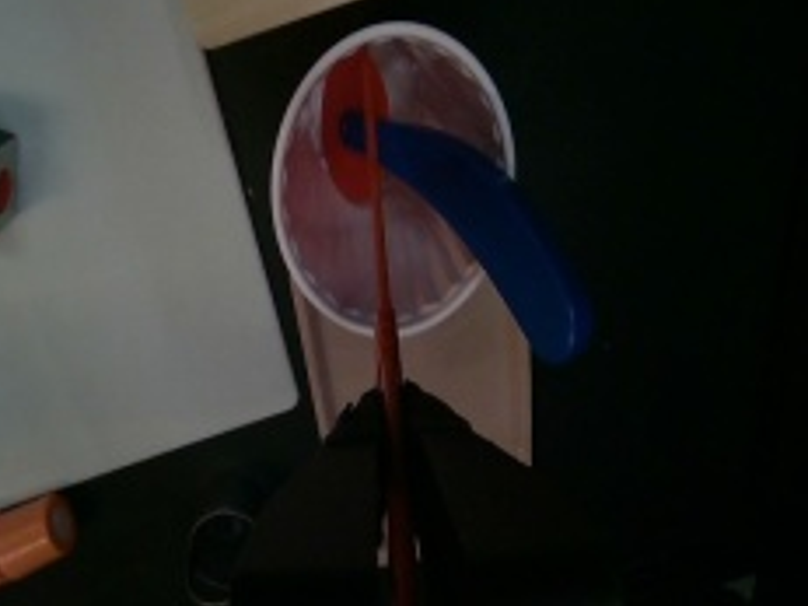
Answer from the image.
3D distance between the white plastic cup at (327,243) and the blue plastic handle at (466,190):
3.0 in
